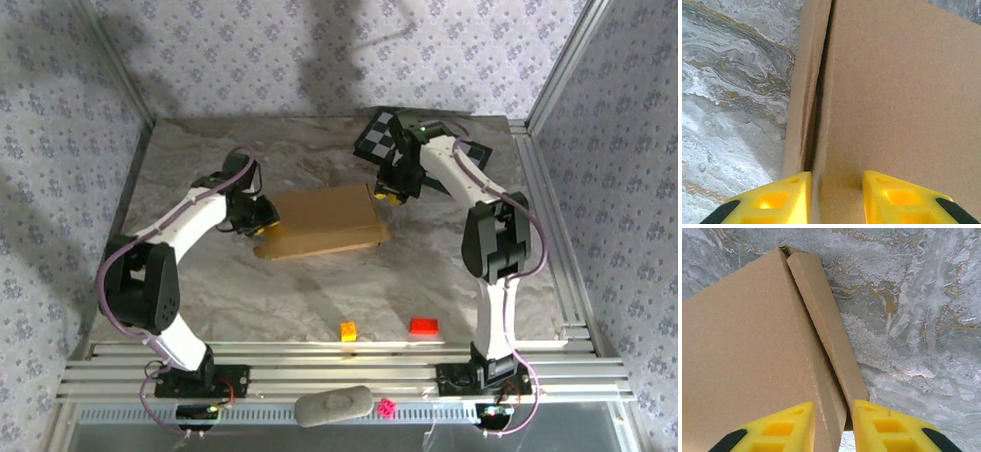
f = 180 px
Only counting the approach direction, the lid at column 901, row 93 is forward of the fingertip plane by 4.3 cm.
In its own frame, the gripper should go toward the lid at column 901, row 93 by 4.2 cm right and 3.2 cm up.
